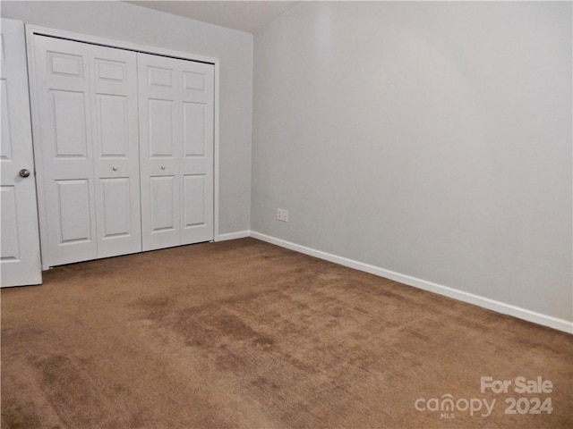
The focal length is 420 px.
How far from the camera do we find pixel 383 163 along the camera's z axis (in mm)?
3516

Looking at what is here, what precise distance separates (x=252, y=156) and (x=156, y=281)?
2.05 m

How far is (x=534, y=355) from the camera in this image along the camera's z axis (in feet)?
7.59

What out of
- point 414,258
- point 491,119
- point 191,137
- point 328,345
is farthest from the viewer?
point 191,137

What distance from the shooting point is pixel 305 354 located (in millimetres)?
2264

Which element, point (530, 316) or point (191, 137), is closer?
point (530, 316)

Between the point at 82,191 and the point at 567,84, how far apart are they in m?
3.75

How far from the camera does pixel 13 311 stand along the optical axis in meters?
2.71

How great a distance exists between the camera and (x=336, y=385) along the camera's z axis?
1.98 m

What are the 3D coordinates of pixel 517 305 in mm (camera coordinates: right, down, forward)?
(1569, 616, 2822)

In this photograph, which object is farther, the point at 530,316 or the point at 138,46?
the point at 138,46

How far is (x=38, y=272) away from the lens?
3.19 metres

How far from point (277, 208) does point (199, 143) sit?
1.10 m

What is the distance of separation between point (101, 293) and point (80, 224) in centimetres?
97

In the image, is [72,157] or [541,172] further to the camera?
[72,157]

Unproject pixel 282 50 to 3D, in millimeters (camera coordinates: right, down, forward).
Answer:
(-42, -1705, 4320)

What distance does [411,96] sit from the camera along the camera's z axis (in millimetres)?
3254

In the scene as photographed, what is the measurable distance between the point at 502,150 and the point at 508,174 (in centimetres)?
17

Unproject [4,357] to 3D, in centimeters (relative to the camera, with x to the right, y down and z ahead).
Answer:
(-145, 74, 213)

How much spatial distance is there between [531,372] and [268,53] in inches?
149

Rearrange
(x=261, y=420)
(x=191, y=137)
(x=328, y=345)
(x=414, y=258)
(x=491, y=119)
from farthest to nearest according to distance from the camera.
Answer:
(x=191, y=137)
(x=414, y=258)
(x=491, y=119)
(x=328, y=345)
(x=261, y=420)

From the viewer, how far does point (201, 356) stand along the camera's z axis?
222 centimetres

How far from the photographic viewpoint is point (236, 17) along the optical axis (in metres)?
4.23
